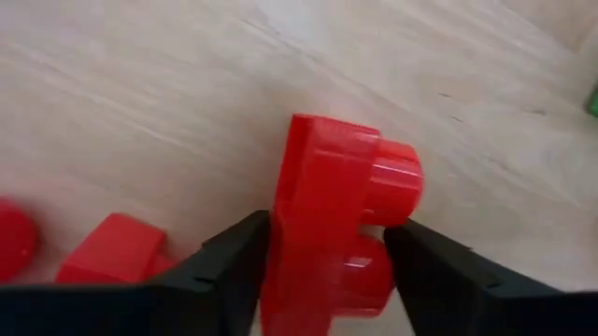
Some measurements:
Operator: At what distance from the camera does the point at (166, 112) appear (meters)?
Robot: 0.087 meters
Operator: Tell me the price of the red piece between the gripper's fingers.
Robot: Can't tell from the photo
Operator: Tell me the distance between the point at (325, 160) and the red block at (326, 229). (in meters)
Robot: 0.019 meters
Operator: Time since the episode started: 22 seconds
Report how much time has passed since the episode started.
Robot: 22 seconds have passed since the episode started.
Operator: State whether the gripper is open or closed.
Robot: Partly closed, around an object
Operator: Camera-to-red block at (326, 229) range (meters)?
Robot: 0.079 meters
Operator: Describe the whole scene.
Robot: A red toy-like block with two rounded studs sits between dark gripper fingers, over a pale, wood-like surface. More red pieces are at the lower left, and a bit of something green shows at the right edge. The picture is somewhat blurry.
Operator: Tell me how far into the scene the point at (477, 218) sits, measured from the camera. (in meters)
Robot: 0.106 meters
